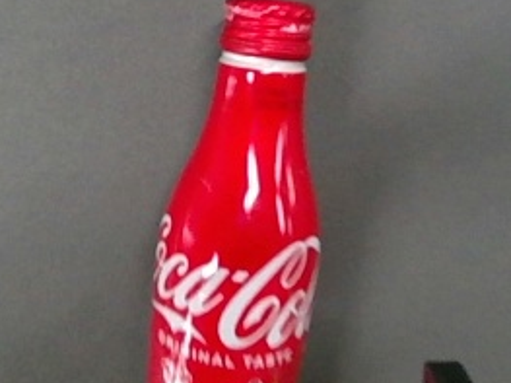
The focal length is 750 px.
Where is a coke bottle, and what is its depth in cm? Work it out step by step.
Position in the image: (239, 230)
Opposite edges: (154, 279), (314, 299)
Apparent size = sqrt((314 - 154)^2 + (299 - 279)^2) = 161 px
Real size: about 4.9 cm
Depth = focal length * real size / apparent size = 750 * 4.9 / 161 = 22.8 cm
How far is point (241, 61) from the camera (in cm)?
22.0
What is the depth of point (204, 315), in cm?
21.6
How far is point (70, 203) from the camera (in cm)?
26.5
